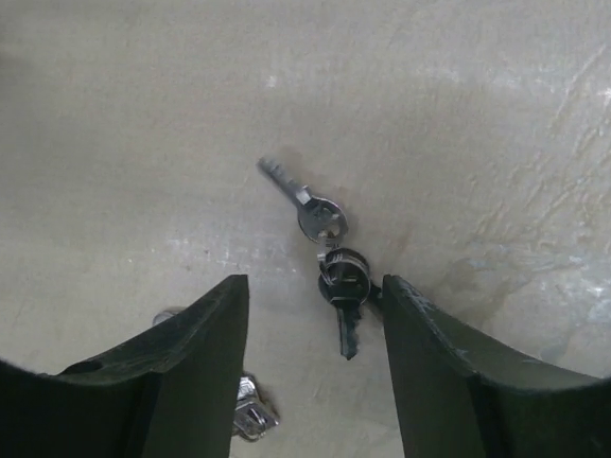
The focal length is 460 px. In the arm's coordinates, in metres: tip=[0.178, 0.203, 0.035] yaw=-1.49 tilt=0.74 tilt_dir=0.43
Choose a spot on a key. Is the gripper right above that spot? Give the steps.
Key: at (320, 214)
Going straight down, the gripper lands at: (329, 277)
Offset right in the picture ≈ -0.004 m
Offset up in the picture ≈ 0.021 m
Picture right, in the arm's axes = (cos(yaw), sin(yaw)) = (cos(-1.49), sin(-1.49)) = (0.081, -0.997)
Picture up, in the arm's axes = (-sin(yaw), cos(yaw)) = (0.997, 0.081)
Move = offset right * picture right + offset up * picture up = -0.004 * (0.081, -0.997) + 0.021 * (0.997, 0.081) = (0.021, 0.006) m
Target = tip + move = (0.178, 0.203) + (0.021, 0.006) = (0.199, 0.209) m
Distance to move = sqrt(0.021^2 + 0.006^2) = 0.022 m
Lined up (within 0.02 m)? 0.022 >= 0.02, so no
